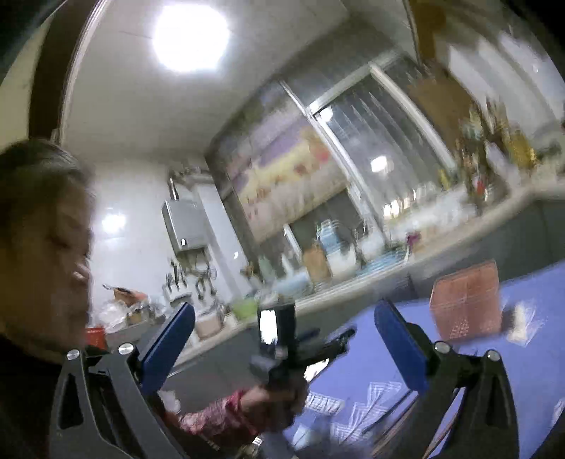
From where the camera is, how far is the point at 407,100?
1.127 m

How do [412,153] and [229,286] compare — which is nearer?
[412,153]

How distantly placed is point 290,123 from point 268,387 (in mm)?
1932

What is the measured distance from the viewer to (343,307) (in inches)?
40.45

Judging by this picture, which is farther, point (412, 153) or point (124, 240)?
point (124, 240)

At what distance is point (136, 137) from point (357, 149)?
226.5cm

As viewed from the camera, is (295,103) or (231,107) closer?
(295,103)

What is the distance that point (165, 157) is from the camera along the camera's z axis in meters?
2.268

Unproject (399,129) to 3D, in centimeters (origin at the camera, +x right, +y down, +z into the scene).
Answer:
(89.2, -87.4, 135.5)

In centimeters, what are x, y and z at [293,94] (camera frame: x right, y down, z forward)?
(8.7, -138.9, 171.7)

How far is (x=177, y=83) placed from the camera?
4.749 ft

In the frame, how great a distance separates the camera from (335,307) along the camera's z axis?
105.3cm

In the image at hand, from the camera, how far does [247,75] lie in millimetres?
1704

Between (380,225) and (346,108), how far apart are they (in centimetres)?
105.9

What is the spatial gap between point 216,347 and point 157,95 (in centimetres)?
222.6

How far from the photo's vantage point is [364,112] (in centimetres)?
148.0

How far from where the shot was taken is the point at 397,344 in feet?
0.264

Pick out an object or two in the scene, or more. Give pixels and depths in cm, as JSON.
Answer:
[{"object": "basket", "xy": [465, 300], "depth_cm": 28.7}]
